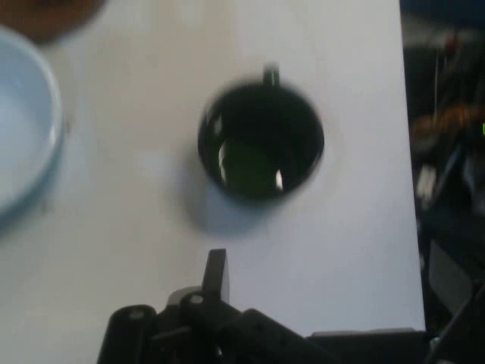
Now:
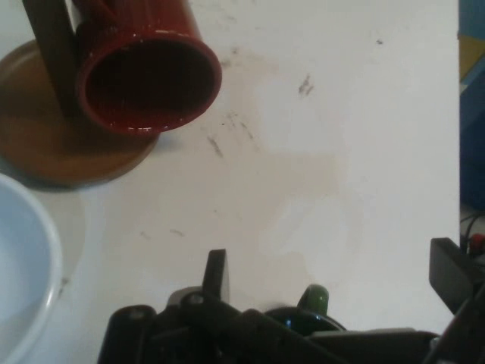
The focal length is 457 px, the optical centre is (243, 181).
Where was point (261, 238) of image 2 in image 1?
[226, 72]
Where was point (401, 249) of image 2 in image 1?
[348, 56]
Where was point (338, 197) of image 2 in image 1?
[288, 23]
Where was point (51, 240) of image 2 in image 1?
[48, 91]
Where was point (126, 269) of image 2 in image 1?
[120, 118]
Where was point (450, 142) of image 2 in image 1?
out of view
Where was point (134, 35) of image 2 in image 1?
out of view
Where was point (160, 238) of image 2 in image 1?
[141, 89]
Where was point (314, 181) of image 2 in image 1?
[265, 14]
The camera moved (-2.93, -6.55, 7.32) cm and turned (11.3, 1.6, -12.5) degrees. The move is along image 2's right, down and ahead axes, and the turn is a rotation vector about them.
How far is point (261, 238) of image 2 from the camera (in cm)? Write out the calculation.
In image 1: (226, 72)
Lens distortion: small
Corrected for the turn = (226, 72) rotated by (-11.3, -1.6, 12.5) degrees = (228, 161)
Parallax in y = 161 − 238 = -77 px
Pixels from centre = 161 − 181 = -20 px
Depth = (focal length × move down − pixels from centre × move ahead) ÷ parallax = (457 × (-6.55) − (-20) × 7.32) ÷ (-77) = (-2993.35 − (-146.4)) ÷ (-77) = -2846.95 ÷ (-77) = 37.0 cm
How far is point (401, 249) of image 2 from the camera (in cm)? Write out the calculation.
In image 1: (348, 56)
Lens distortion: small
Corrected for the turn = (348, 56) rotated by (-11.3, -1.6, 12.5) degrees = (346, 172)
Parallax in y = 172 − 249 = -77 px
Pixels from centre = 172 − 181 = -9 px
Depth = (focal length × move down − pixels from centre × move ahead) ÷ parallax = (457 × (-6.55) − (-9) × 7.32) ÷ (-77) = (-2993.35 − (-65.88)) ÷ (-77) = -2927.47 ÷ (-77) = 38.0 cm
